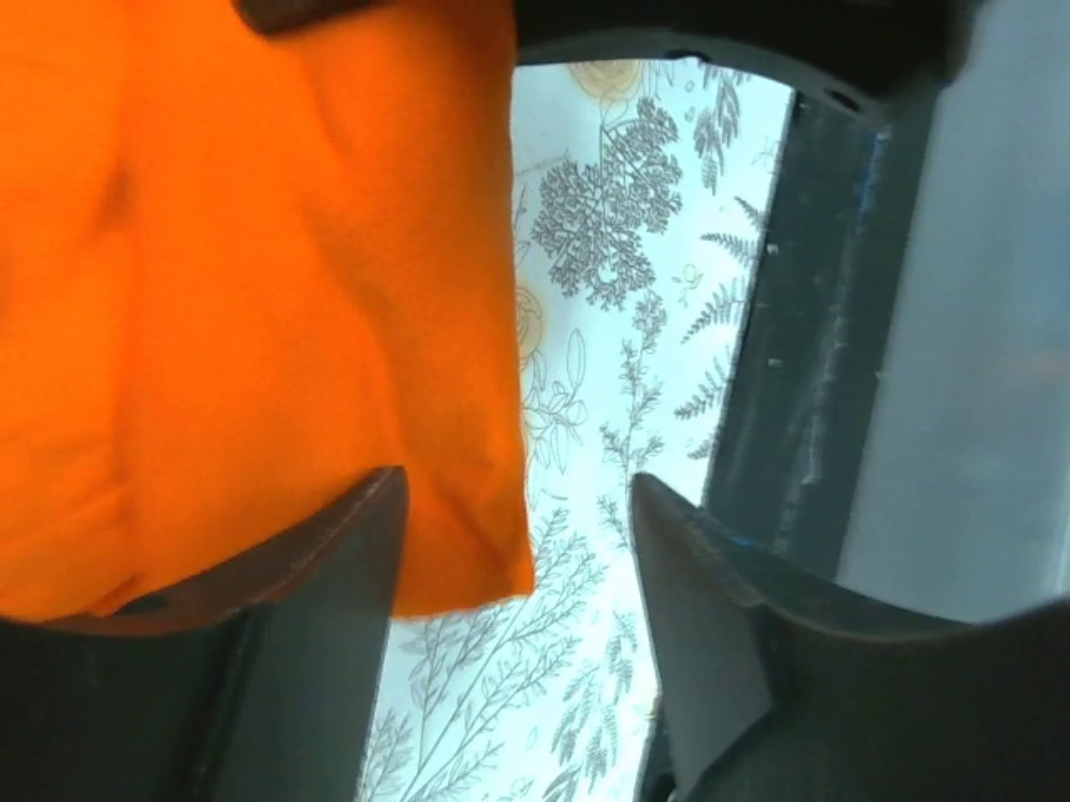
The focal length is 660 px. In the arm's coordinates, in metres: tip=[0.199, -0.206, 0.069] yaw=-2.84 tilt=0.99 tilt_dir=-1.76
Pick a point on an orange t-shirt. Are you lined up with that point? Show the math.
Orange t-shirt: pixel (258, 304)
Going straight down, the gripper lands at: (490, 479)
Offset right in the picture: about -0.051 m
Offset up in the picture: about 0.039 m
Picture right, in the arm's axes = (cos(yaw), sin(yaw)) = (cos(-2.84), sin(-2.84)) = (-0.955, -0.297)
Picture up, in the arm's axes = (-sin(yaw), cos(yaw)) = (0.297, -0.955)
Move = offset right * picture right + offset up * picture up = -0.051 * (-0.955, -0.297) + 0.039 * (0.297, -0.955) = (0.060, -0.022) m
Target = tip + move = (0.199, -0.206) + (0.060, -0.022) = (0.259, -0.228) m
Length of the move = sqrt(0.060^2 + (-0.022)^2) = 0.064 m
Lined up (within 0.02 m)? 0.064 >= 0.02, so no
